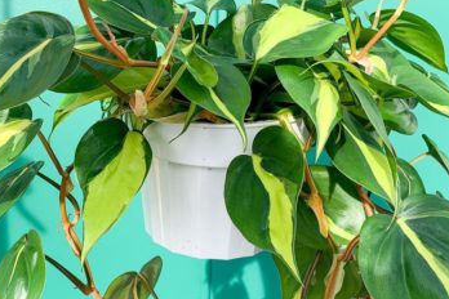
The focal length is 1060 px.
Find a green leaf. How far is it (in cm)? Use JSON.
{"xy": [434, 271], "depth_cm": 78.2}
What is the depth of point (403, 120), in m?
0.926
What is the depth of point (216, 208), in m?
0.928
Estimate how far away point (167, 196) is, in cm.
95.0
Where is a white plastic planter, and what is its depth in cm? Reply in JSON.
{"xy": [194, 188], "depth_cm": 92.1}
